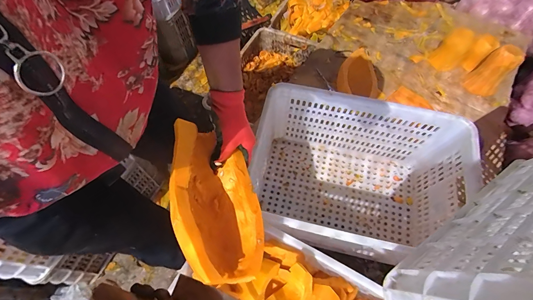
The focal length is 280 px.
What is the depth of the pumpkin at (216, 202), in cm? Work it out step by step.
Opposite edges: (192, 122), (210, 285)
Actual size ~ 27.1 cm
Apparent size = sqrt((210 - 192)**2 + (285 - 122)**2) = 164 px
Depth = focal length * actual size / apparent size = 280 * 27.1 / 164 = 46.3 cm
